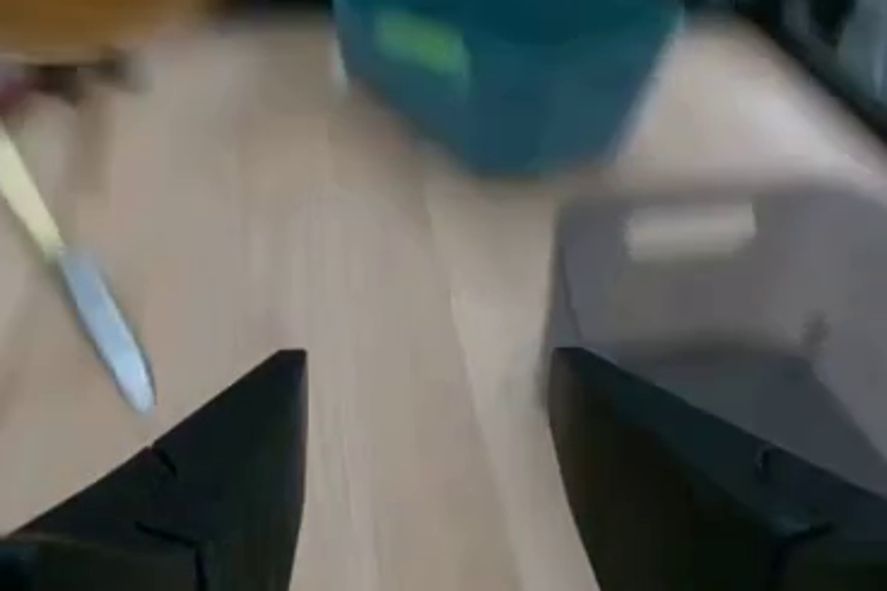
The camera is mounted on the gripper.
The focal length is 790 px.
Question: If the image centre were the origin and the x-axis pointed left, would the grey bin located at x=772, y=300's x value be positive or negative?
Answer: negative

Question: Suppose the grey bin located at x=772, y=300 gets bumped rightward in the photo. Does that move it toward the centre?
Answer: no

